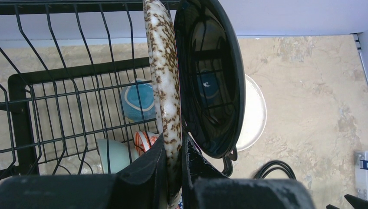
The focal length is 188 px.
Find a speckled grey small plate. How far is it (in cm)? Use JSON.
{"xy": [164, 74], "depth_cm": 11.0}
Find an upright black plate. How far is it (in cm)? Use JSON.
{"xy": [208, 78], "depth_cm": 15.9}
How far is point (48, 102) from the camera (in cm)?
36.8
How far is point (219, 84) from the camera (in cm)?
14.7
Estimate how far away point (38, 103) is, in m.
0.363
